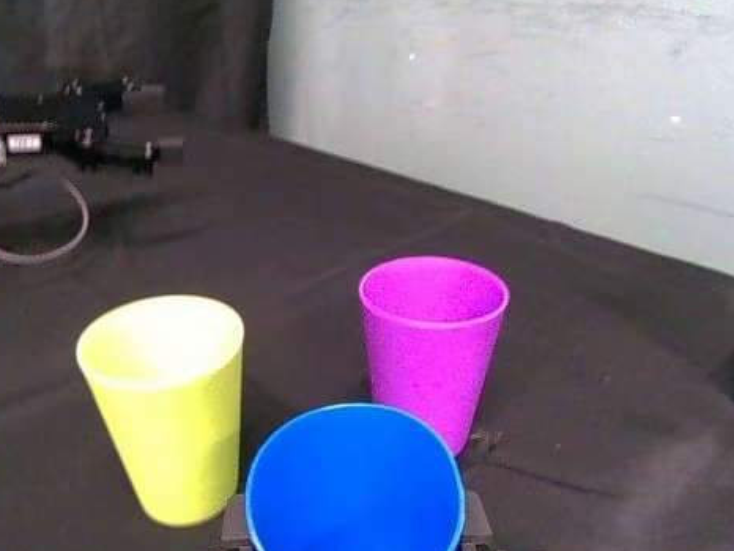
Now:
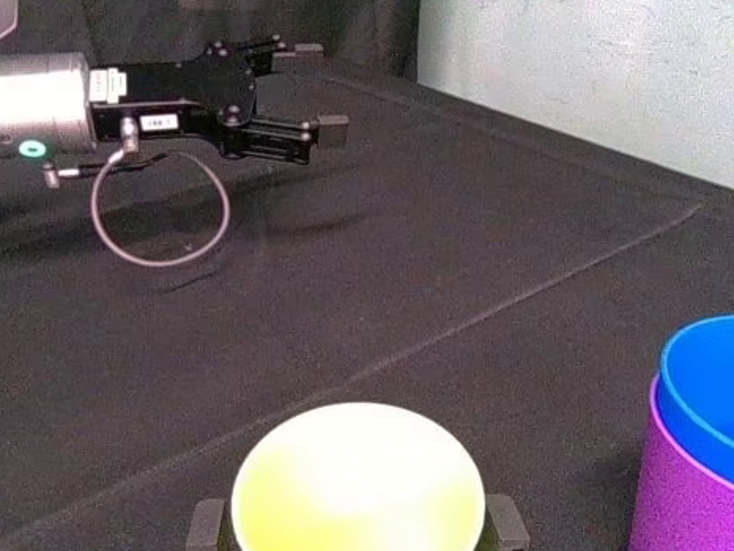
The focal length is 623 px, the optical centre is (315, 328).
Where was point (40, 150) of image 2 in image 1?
out of view
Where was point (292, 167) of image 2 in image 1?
[143, 189]
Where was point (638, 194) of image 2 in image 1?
[423, 206]
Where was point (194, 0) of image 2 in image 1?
[59, 59]
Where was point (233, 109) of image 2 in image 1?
[88, 131]
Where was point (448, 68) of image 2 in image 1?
[296, 125]
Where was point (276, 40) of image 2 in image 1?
[125, 81]
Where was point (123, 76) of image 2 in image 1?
out of view
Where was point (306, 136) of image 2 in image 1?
[149, 153]
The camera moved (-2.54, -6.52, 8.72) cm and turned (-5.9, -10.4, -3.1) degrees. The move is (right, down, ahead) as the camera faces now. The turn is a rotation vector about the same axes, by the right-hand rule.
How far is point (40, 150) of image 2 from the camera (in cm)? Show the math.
Same point in image 1: out of view, so can't triangulate
Depth by eye ~ 35.7 cm
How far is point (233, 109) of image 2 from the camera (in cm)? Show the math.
Same point in image 1: (88, 131)
Lens distortion: small
With the camera's turn undone = (88, 131) rotated by (5.9, 10.4, 3.1) degrees = (216, 60)
Parallax in y = 60 - 109 = -49 px
Pixels from centre = 60 - 328 = -268 px
Depth = (focal length * move down - pixels from centre * move ahead) / parallax = (623 * (-6.52) - (-268) * 8.72) / (-49) = (-4061.96 - (-2336.96)) / (-49) = -1725 / (-49) = 35.2 cm
